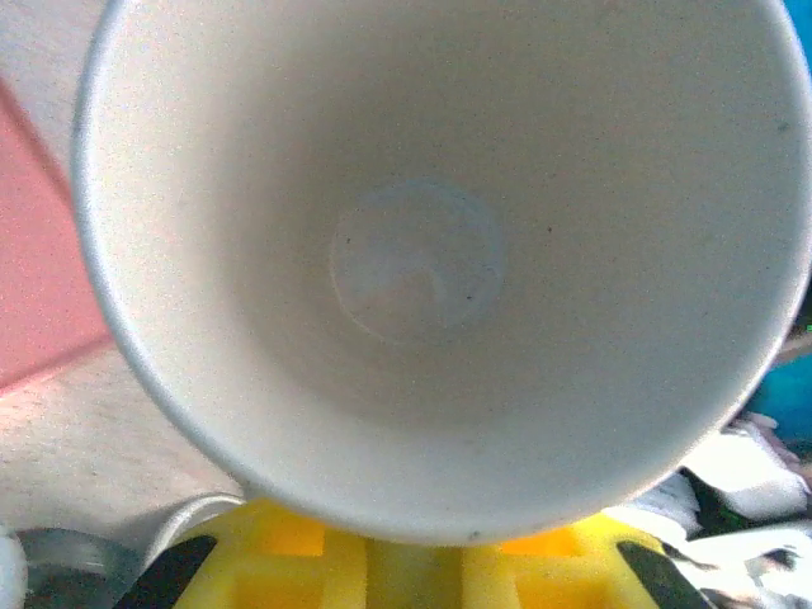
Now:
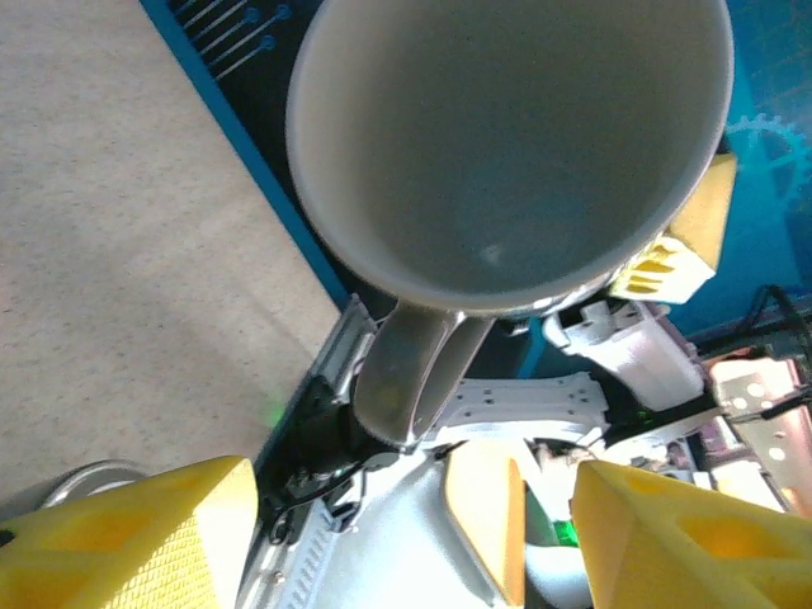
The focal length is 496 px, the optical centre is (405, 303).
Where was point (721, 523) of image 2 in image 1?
on the gripper
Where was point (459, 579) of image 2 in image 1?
out of view
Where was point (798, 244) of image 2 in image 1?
out of view
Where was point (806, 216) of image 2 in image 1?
out of view
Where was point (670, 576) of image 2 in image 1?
on the gripper
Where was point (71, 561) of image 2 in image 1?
on the gripper
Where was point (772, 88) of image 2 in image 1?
out of view
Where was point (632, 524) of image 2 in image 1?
on the gripper
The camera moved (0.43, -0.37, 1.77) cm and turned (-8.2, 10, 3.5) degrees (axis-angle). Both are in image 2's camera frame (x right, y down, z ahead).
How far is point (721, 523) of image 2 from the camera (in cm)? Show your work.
In image 1: it moves with the camera, so can't triangulate
Depth ≈ 6.9 cm
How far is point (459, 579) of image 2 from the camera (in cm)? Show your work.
In image 1: out of view, so can't triangulate
Depth ≈ 73.6 cm
